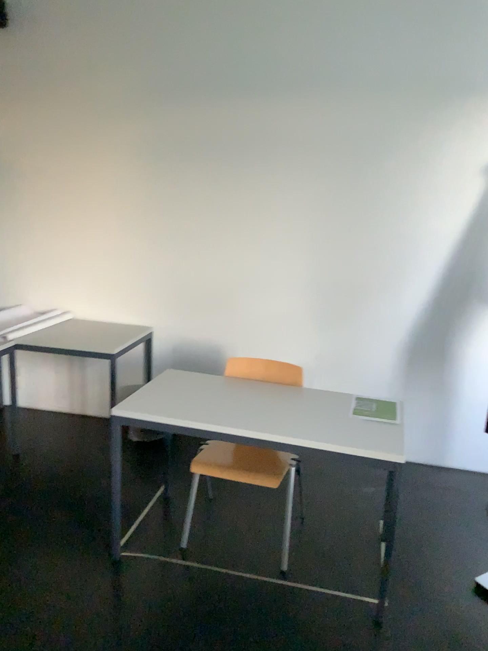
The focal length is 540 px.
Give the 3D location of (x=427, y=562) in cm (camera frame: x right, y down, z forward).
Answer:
(86, 114, 253)

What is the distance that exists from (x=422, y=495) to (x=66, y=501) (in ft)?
6.51

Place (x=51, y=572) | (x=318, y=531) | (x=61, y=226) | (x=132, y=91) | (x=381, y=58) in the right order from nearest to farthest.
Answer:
(x=51, y=572) < (x=318, y=531) < (x=381, y=58) < (x=132, y=91) < (x=61, y=226)

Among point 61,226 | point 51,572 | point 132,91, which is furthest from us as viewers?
point 61,226

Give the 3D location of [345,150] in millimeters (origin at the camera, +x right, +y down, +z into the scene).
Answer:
(610, -999, 3211)

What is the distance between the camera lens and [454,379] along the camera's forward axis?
10.9 ft

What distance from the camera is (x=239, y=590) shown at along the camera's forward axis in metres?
2.29

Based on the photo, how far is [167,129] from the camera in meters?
3.42

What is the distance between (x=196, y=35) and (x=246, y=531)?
2845 millimetres

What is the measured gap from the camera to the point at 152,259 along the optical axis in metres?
3.62

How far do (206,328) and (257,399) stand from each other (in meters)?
1.20

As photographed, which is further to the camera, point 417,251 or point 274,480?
point 417,251

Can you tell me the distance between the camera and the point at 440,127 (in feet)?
10.1

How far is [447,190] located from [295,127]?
97 cm

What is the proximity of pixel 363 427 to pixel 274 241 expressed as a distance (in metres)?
1.54

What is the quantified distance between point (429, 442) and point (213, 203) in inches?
81.2

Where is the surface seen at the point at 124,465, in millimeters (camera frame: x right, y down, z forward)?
(-678, 841, 3092)

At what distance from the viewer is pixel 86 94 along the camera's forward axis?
11.4ft

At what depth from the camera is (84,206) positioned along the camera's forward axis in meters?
3.65

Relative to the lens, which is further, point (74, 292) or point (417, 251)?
point (74, 292)

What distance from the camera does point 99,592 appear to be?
88.0 inches

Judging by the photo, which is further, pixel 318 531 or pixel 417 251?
pixel 417 251

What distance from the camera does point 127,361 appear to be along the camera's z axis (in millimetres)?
3719
